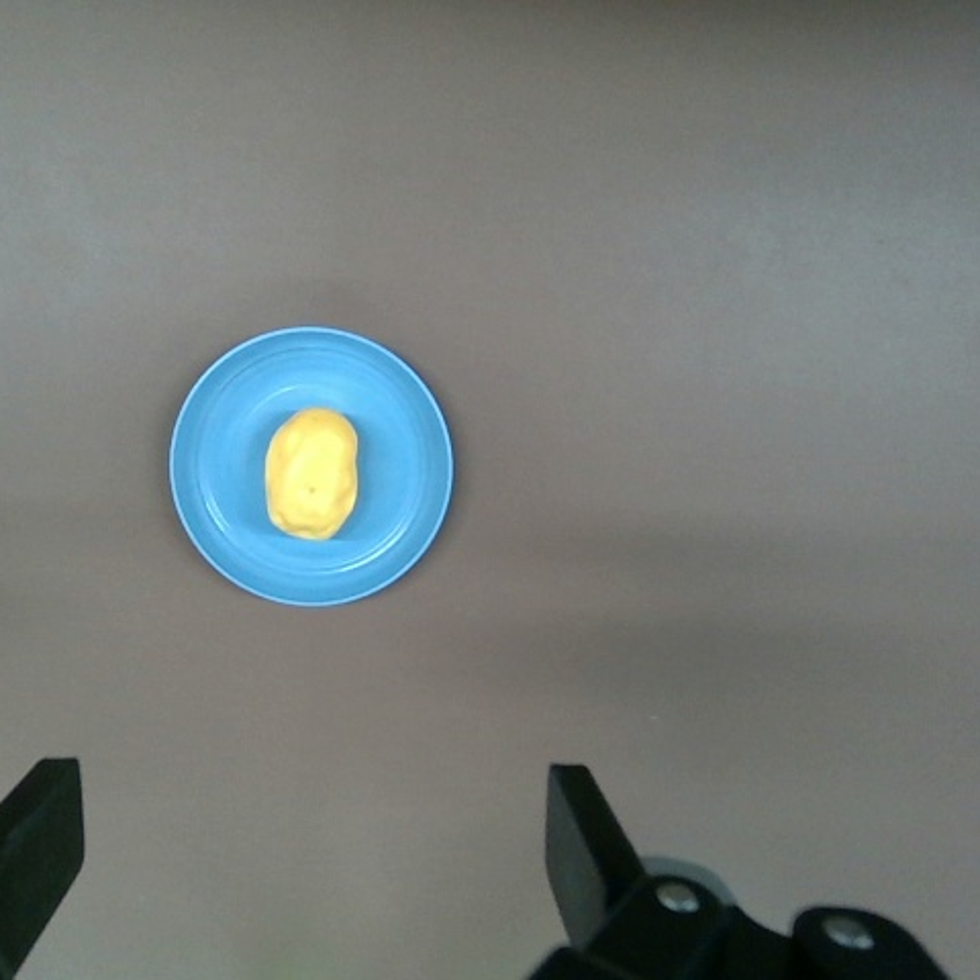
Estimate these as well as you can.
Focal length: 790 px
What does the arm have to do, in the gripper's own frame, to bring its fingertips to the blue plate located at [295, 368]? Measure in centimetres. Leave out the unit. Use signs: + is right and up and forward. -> (-4.2, 10.1, 41.0)
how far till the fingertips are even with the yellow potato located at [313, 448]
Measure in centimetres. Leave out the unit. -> 36.8
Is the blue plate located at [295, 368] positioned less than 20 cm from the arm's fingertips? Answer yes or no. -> no
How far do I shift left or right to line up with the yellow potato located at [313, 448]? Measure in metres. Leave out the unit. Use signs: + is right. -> -0.026
